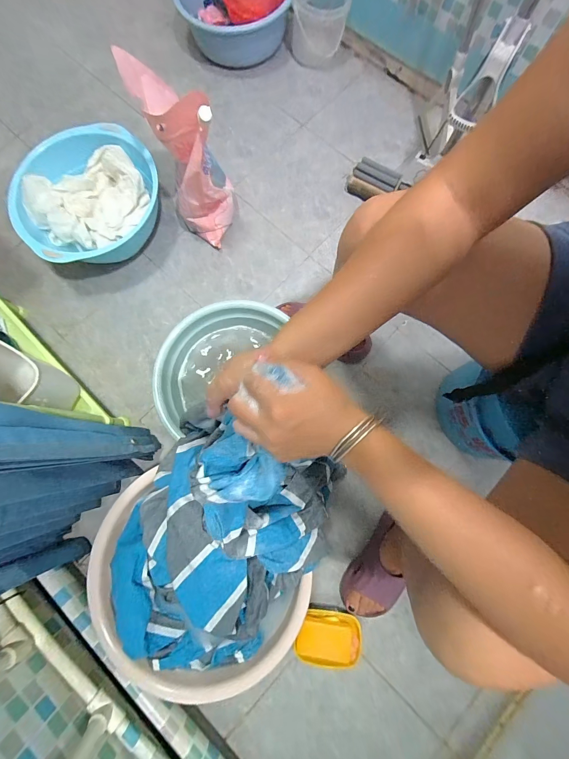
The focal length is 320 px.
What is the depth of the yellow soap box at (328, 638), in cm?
62.4
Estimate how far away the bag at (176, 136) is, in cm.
72.2
